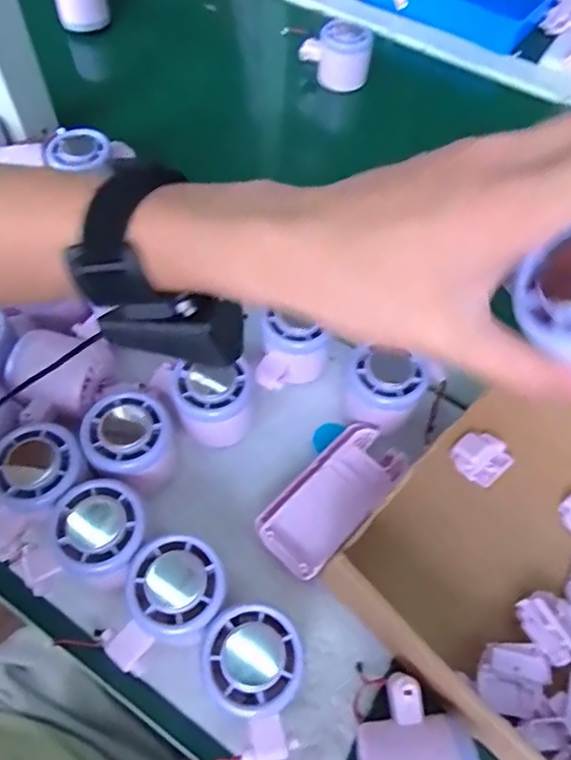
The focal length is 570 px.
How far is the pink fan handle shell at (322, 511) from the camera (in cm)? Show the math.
Opposite edges: (379, 431), (265, 547)
Real span ≈ 10.7 cm
Span in the image = √((379 − 265)² + (547 − 431)²) = 163 px
Distance = focal length × real span / span in the image = 570 × 10.7 / 163 = 37.4 cm
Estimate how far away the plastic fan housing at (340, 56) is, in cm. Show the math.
Opposite edges: (298, 55), (371, 55)
Real span ≈ 8.6 cm
Span in the image = 371 − 298 = 73 px
Distance = focal length × real span / span in the image = 570 × 8.6 / 73 = 67.2 cm
